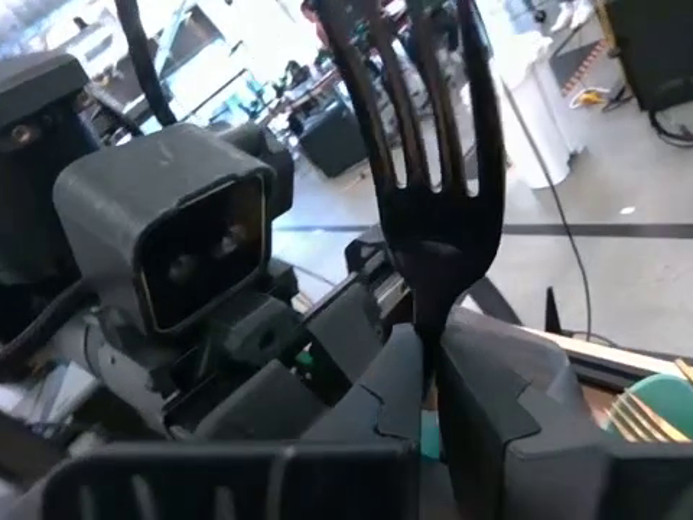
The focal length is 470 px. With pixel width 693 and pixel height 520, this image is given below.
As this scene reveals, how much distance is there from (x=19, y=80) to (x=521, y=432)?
6.94 inches

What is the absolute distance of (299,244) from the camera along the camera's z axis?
4.006m

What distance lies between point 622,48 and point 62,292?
2217mm

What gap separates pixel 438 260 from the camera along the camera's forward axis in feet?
0.307

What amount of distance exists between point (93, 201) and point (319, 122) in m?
4.505

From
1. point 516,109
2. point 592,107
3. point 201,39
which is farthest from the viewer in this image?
point 201,39

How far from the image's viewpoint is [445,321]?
3.82 inches

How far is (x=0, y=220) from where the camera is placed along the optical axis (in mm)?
166

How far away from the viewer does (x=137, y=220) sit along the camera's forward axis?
0.127 metres

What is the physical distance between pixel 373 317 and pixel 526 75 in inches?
80.00

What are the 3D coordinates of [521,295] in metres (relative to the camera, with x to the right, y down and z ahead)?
(0.676, 0.135, 1.739)

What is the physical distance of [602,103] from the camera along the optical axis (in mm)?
2359

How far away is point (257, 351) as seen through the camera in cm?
15.3

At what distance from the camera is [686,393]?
0.249m

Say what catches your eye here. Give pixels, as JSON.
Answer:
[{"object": "tines", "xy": [443, 116]}]

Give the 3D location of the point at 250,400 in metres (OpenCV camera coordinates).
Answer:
(-0.027, 0.041, 0.138)

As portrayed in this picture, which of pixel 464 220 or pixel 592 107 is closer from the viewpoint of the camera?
pixel 464 220

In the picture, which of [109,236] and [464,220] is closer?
[464,220]
